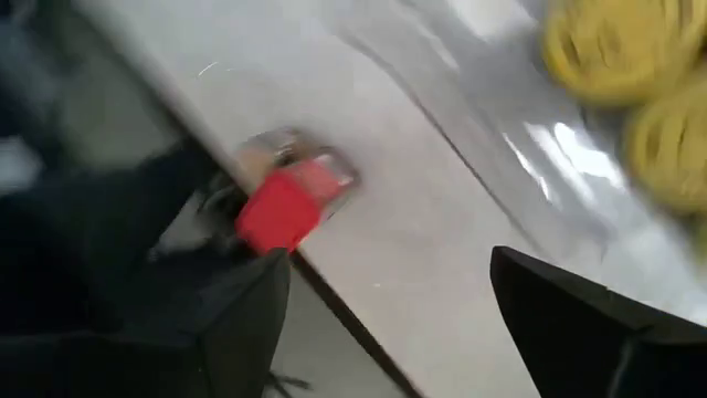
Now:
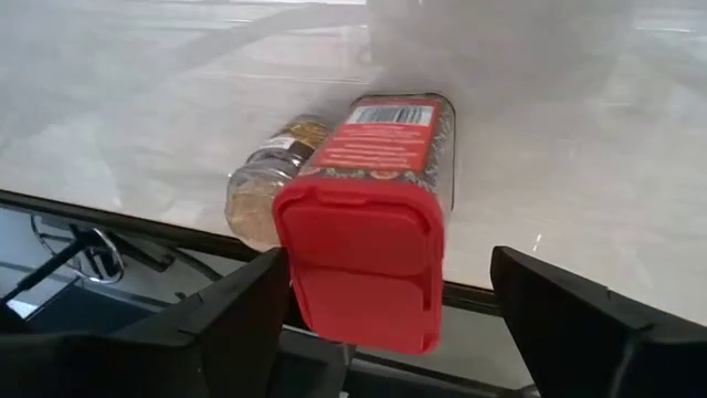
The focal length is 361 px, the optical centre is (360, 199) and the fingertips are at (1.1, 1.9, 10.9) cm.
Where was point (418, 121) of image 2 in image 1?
[339, 179]
